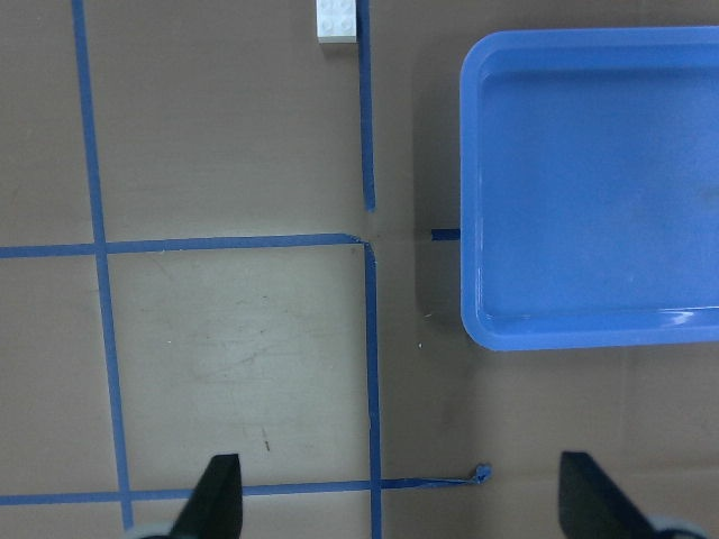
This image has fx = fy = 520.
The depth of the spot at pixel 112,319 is 46.6 cm.
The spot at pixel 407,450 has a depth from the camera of 49.6 cm.
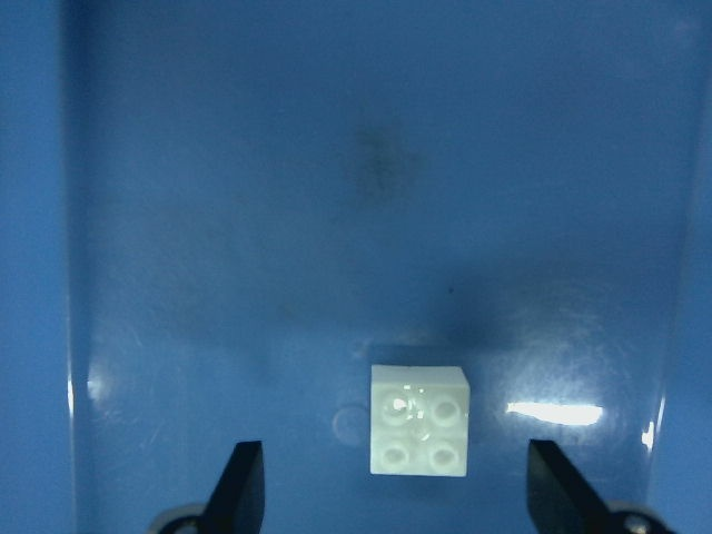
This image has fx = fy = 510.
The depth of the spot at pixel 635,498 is 19.2 cm.
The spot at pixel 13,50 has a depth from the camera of 16.2 cm.
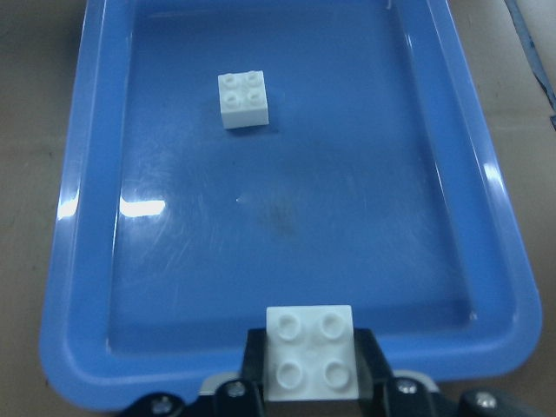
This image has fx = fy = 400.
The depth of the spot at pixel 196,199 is 26.5 cm.
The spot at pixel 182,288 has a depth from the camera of 24.3 cm.
